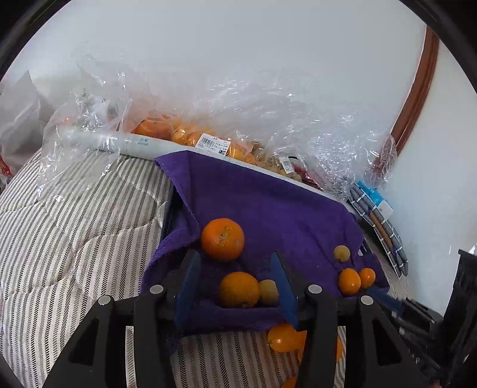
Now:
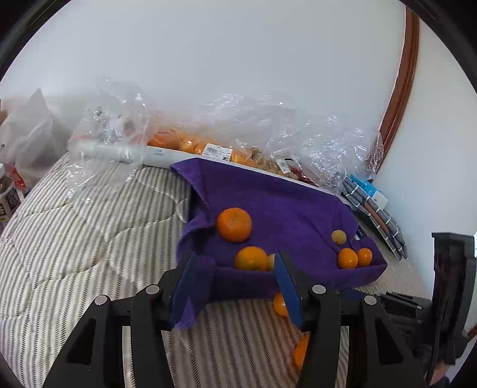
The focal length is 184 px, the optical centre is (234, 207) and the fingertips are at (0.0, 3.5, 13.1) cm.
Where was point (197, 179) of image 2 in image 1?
[183, 178]
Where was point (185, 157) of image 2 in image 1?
[174, 149]
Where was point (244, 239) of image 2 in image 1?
[234, 259]
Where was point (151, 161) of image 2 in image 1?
[135, 152]
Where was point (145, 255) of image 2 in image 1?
[115, 271]
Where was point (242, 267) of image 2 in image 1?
[227, 298]
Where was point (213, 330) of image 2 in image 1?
[188, 365]
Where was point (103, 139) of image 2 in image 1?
[82, 126]
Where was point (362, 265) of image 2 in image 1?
[364, 287]
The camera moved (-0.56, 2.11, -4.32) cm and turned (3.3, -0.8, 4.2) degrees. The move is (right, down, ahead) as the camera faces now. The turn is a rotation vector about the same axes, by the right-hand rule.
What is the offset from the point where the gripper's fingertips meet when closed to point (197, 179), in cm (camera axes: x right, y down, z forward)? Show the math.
Match in image 1: (183, 178)
Lens distortion: small
With the camera's turn undone = (183, 178) rotated by (-3.3, 0.8, -4.2) degrees = (185, 193)
Parallax in y = 193 - 179 = 14 px
Pixels from centre = 193 - 207 = -14 px
Depth = (focal length * move down - pixels from centre * move ahead) / parallax = (184 * 2.11 - (-14) * (-4.32)) / 14 = (388.24 - 60.48) / 14 = 327.76 / 14 = 23.4 cm
Right of the camera ~ -4.9 cm
Down from the camera ~ -3.6 cm
From the fingertips = (right, down, depth) - fingertips = (-4.9, -3.6, 23.4) - (0.0, 3.5, 13.1) = (-4.9, -7.1, 10.3) cm
Between the fingers? no
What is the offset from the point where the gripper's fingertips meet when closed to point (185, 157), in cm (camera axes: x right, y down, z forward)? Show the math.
Match in image 1: (174, 149)
Lens distortion: too large to triangulate
Estimated depth ~ 29.4 cm
Right of the camera ~ -8.2 cm
Down from the camera ~ -8.4 cm
From the fingertips = (right, down, depth) - fingertips = (-8.2, -8.4, 29.4) - (0.0, 3.5, 13.1) = (-8.2, -11.9, 16.3) cm
Between the fingers? no
